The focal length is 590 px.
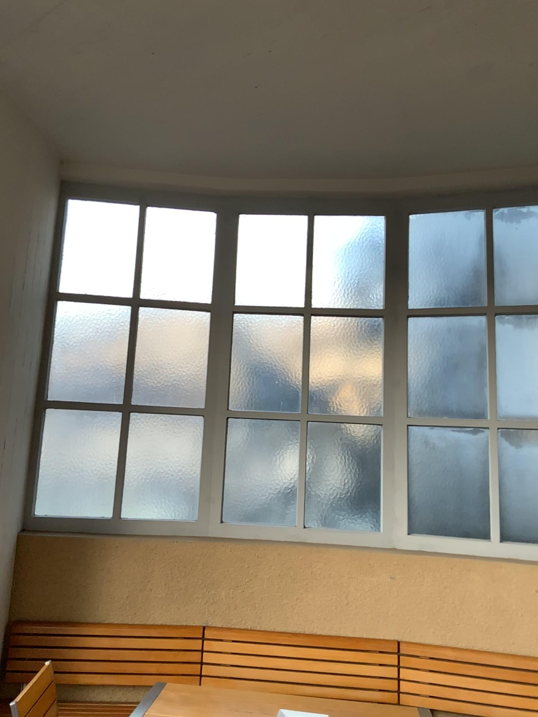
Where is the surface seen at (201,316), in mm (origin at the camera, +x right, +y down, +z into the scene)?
(-437, -227, 3926)

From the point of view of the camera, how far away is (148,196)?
397 centimetres

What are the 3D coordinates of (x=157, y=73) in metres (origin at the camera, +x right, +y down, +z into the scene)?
(-0.53, -1.34, 2.85)

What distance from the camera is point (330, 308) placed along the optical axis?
12.7ft

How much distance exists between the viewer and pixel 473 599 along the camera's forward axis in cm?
326

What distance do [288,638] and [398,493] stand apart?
1041 mm

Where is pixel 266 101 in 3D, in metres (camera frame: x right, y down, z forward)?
(-0.01, -1.27, 3.02)

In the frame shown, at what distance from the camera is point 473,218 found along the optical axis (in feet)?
12.5

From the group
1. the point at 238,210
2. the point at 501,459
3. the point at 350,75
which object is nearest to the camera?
the point at 350,75

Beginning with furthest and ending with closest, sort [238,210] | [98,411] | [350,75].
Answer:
[238,210], [98,411], [350,75]

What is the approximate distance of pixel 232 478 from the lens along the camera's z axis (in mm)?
3734

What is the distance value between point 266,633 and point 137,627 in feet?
2.36

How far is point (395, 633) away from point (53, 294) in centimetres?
285

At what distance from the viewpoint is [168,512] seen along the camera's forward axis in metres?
3.66

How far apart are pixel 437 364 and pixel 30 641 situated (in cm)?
281

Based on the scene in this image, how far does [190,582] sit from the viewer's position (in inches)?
136

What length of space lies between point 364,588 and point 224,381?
1.50 m

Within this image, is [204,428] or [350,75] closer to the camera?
[350,75]

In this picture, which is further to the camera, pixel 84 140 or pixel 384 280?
pixel 384 280

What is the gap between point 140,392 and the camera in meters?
3.80

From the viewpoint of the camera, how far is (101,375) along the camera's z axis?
12.4 feet

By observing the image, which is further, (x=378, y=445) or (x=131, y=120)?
(x=378, y=445)

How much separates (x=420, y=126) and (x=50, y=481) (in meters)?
2.97
